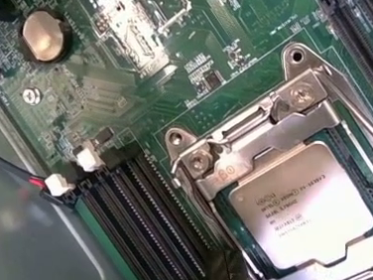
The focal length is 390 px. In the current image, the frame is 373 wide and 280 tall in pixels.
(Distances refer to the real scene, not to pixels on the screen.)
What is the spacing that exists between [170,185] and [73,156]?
48 mm

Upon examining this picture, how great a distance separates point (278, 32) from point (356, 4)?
0.089 ft

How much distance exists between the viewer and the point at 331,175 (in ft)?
0.46

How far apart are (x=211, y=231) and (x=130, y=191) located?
0.04 meters

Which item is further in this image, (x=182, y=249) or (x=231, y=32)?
(x=182, y=249)

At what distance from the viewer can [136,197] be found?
0.17 meters

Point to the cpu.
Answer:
(310, 205)

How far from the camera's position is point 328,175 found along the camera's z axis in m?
0.14

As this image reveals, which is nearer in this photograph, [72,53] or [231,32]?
[231,32]

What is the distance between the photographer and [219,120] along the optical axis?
15.6 cm

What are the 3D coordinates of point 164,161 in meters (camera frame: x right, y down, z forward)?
(-0.009, 0.009, 0.166)

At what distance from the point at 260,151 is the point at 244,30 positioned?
4.5cm

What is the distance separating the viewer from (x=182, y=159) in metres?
0.16

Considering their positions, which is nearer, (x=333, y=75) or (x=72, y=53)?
(x=333, y=75)

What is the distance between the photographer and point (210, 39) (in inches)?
5.91

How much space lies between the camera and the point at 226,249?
0.16 meters

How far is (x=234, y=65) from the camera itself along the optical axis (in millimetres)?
149

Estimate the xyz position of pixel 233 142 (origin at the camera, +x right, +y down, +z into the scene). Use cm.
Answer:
(1.8, 0.1, 14.9)
